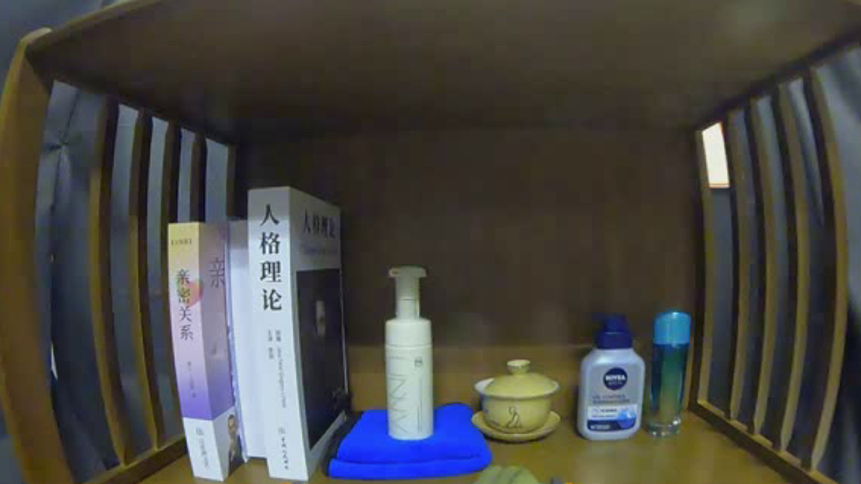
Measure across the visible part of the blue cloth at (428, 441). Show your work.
Real size ≈ 12.5 cm
Endpoints: (337, 448), (484, 437)
Apparent size = √((484 - 337)² + (448 - 437)²) = 147 px
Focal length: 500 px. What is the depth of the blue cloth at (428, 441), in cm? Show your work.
Distance from the camera = focal length · real size / apparent size = 500 · 12.5 / 147 = 42.5 cm
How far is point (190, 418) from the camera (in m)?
0.356
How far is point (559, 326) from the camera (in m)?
0.535
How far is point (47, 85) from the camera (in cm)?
23.1
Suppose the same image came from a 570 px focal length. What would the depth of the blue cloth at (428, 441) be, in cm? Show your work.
Distance from the camera = focal length · real size / apparent size = 570 · 12.5 / 147 = 48.5 cm
